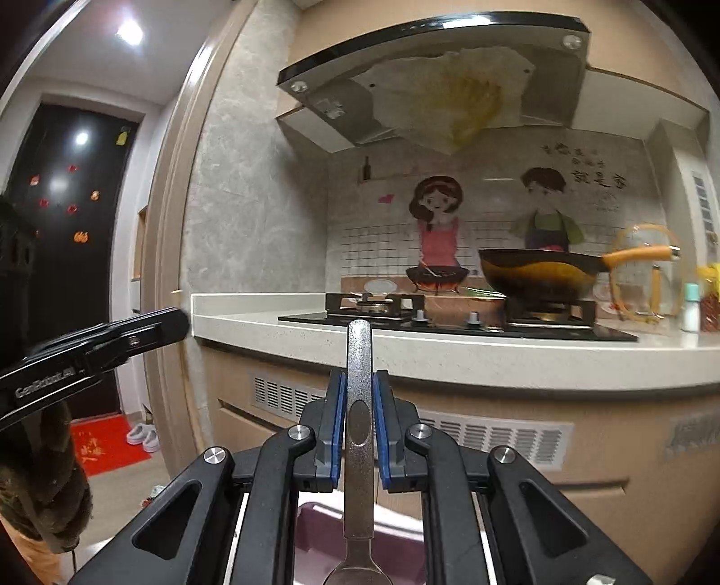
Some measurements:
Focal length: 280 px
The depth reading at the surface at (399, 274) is 98cm.
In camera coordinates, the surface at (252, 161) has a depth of 74cm.
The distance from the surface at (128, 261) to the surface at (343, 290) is 155cm.
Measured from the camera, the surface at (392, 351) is 37cm away.
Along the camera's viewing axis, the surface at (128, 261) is 138cm out.
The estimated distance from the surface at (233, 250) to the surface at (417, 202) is 65cm.
